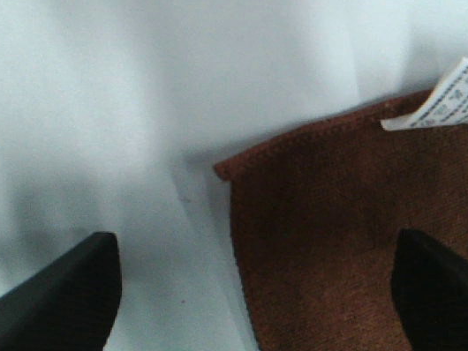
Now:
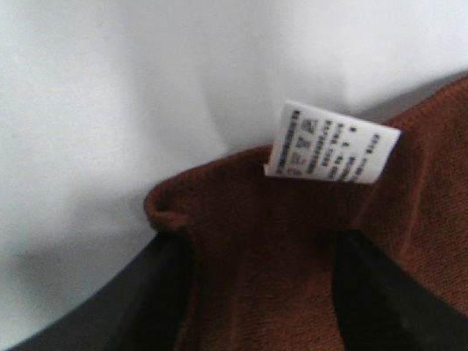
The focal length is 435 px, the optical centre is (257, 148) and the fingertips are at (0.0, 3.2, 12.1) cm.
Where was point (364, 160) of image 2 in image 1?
out of view
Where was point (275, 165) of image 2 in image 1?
[416, 118]
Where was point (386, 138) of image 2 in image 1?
out of view
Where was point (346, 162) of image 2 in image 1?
out of view
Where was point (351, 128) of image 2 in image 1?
out of view
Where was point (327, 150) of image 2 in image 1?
out of view
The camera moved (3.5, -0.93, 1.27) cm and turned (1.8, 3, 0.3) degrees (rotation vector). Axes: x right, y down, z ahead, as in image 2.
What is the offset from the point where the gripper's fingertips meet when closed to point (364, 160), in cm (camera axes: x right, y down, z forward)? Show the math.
Match in image 1: out of view, so can't triangulate
Depth by eye ≈ 11.8 cm
Right of the camera = (x − centre x) × depth ÷ focal length = (364 − 257) × 11.8 ÷ 435 = 2.9 cm
Down from the camera = (y − centre y) × depth ÷ focal length = (160 − 148) × 11.8 ÷ 435 = 0.3 cm
Offset = (right, down, depth) − fingertips = (2.9, 0.3, 11.8) − (0.0, 3.2, 12.1) = (2.9, -2.9, -0.3) cm
Between the fingers? no
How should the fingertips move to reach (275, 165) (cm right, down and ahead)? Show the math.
Match in image 1: (416, 118)
Lens distortion: small
Corrected for the turn = (416, 118) rotated by (-1.8, -3, -0.3) degrees = (390, 131)
Disparity in x = 390 − 275 = 115 px
Pixels from centre = 390 − 257 = 133 px
Depth = (focal length × move right − pixels from centre × move ahead) ÷ disparity = (435 × 3.5 − 133 × 1.27) ÷ 115 = (1522.5 − 168.91) ÷ 115 = 1353.59 ÷ 115 = 11.8 cm
Right of the camera = (x − centre x) × depth ÷ focal length = (275 − 257) × 11.8 ÷ 435 = 0.5 cm
Down from the camera = (y − centre y) × depth ÷ focal length = (165 − 148) × 11.8 ÷ 435 = 0.5 cm
Offset = (right, down, depth) − fingertips = (0.5, 0.5, 11.8) − (0.0, 3.2, 12.1) = (0.5, -2.7, -0.3) cm
Between the fingers? no
